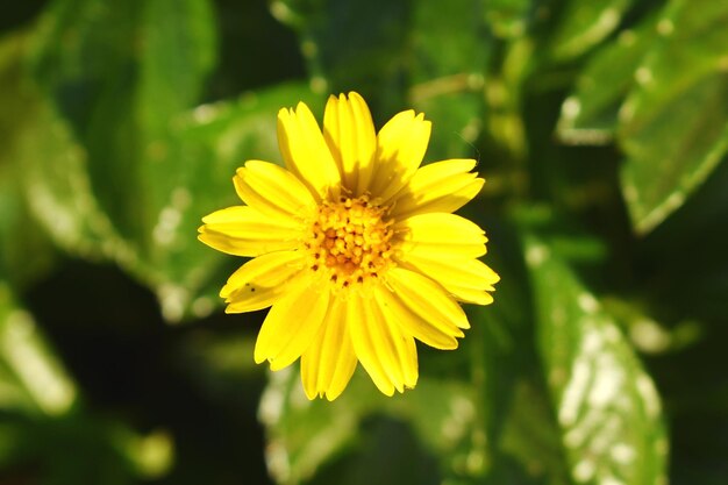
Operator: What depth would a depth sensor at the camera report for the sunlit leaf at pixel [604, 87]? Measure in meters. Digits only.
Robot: 0.144
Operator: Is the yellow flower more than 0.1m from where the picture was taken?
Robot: yes
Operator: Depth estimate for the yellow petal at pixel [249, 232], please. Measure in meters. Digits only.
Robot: 0.126
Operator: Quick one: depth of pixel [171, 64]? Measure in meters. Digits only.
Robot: 0.157
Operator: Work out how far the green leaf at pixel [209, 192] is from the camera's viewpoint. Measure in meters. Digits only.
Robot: 0.152
